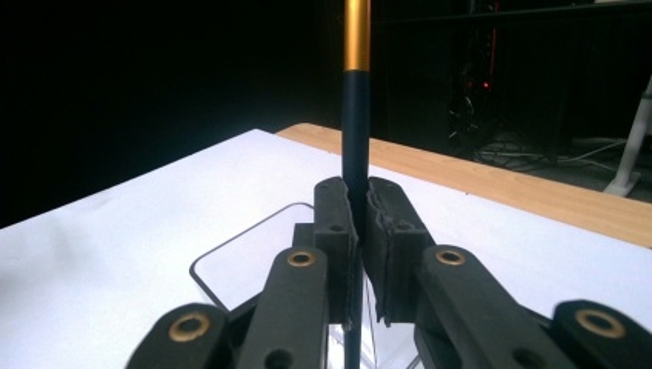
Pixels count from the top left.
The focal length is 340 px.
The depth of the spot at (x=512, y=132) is 1.82 metres.
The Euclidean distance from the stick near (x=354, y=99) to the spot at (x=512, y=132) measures 2.03 metres.
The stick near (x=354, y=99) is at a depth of 0.08 metres.
